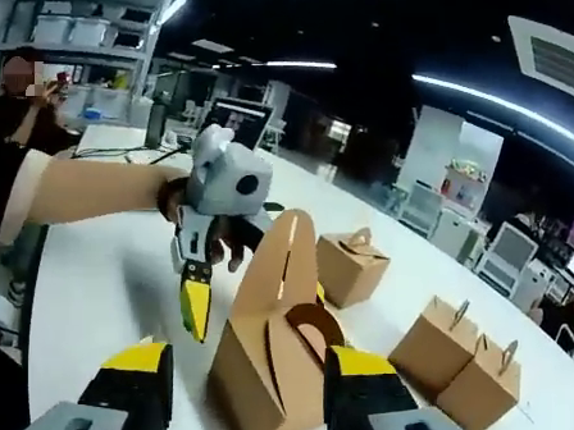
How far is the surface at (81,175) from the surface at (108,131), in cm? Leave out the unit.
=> 108.0
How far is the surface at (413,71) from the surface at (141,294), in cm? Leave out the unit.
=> 471.3
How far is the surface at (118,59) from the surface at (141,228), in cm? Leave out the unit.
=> 210.8
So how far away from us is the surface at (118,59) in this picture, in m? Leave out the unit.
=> 1.636
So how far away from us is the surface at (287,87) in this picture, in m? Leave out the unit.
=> 5.745
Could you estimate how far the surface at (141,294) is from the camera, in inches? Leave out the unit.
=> 11.0
